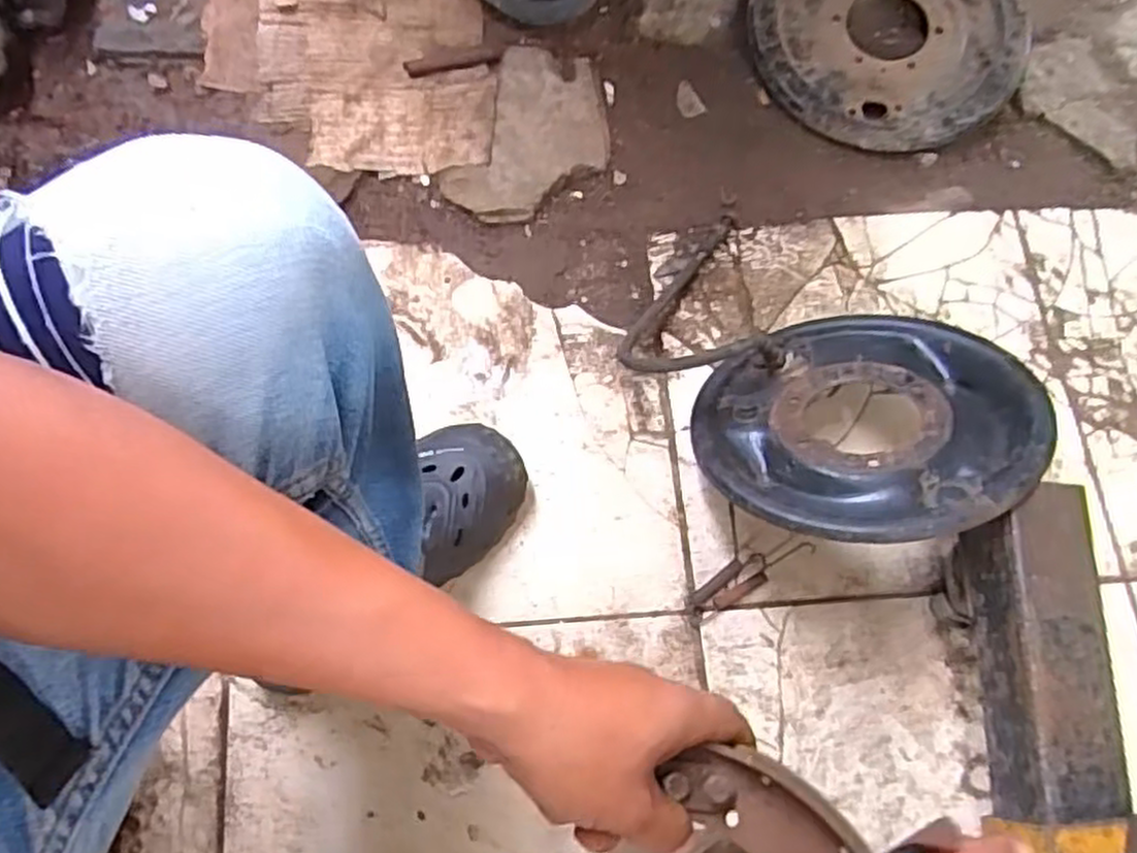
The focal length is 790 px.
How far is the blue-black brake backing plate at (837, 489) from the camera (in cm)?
66.1
